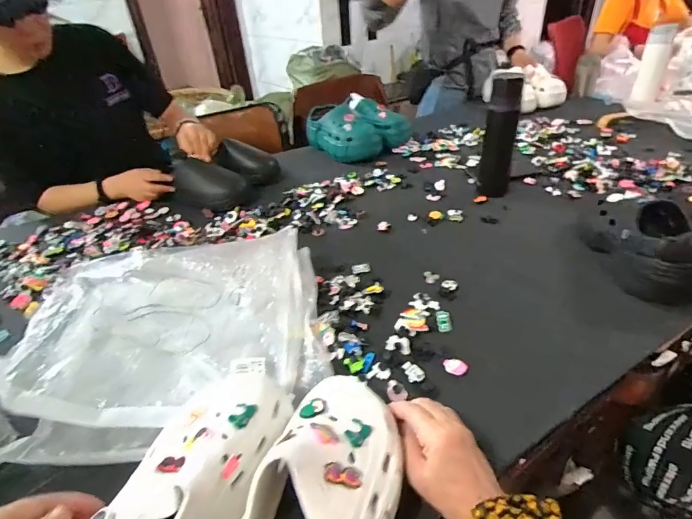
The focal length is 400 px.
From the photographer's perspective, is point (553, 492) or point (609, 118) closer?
point (553, 492)

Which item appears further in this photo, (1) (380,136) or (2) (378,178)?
(1) (380,136)

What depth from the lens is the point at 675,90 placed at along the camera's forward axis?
5.071 ft

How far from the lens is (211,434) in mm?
354

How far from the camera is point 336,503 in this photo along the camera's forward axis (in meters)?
0.32

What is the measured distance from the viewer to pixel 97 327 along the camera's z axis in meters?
0.58

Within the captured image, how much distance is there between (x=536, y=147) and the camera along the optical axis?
108.4 cm

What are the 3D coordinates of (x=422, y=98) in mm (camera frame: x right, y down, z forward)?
(290, -614, 1549)

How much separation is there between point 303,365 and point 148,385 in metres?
0.20

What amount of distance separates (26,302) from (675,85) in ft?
7.02

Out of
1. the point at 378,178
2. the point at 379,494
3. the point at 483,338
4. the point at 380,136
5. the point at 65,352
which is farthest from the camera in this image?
the point at 380,136

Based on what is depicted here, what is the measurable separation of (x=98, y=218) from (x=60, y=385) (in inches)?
22.78

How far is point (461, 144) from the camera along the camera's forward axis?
1.14 meters

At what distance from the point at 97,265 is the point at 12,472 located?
12.19 inches

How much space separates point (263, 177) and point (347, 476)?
82.4 cm

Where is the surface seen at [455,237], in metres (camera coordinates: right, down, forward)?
(0.208, -0.042, 0.778)

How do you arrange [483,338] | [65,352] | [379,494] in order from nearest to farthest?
1. [379,494]
2. [65,352]
3. [483,338]

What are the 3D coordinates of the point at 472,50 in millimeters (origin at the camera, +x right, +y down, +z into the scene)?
(457, -757, 1475)

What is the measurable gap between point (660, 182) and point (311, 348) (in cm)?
83.3

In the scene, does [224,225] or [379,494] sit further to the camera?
[224,225]

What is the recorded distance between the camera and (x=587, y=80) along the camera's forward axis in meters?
1.46

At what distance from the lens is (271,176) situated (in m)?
1.04

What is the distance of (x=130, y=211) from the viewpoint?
965 millimetres
